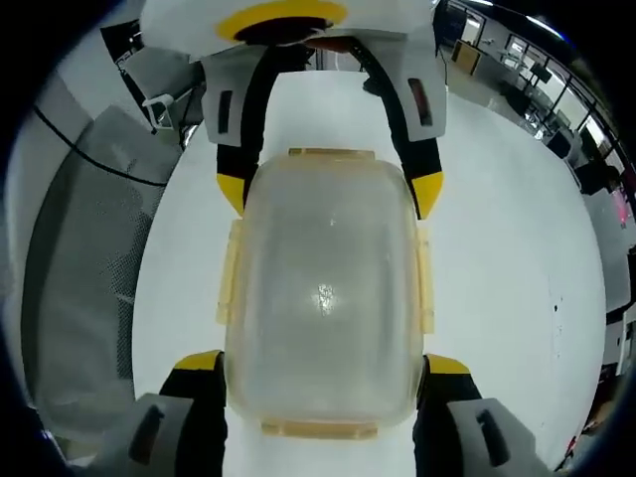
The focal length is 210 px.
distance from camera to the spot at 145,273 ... 18.9 centimeters
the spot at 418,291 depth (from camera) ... 11.1 centimeters
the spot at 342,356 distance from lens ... 10.0 centimeters
